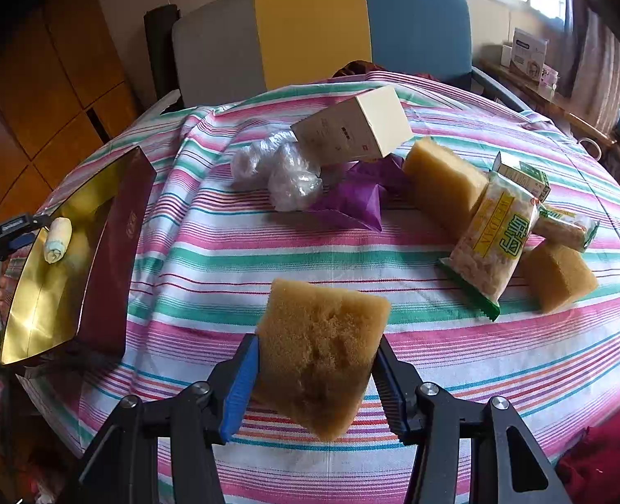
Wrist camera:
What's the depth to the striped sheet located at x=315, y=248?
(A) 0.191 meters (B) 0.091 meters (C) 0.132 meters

A

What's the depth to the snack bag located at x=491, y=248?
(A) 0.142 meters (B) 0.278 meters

A

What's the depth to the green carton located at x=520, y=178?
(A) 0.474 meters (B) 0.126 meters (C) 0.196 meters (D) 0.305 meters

C

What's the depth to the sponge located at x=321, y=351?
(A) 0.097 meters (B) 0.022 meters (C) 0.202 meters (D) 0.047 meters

A

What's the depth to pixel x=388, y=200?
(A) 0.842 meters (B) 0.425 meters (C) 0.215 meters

C

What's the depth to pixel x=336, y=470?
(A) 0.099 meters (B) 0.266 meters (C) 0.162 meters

A

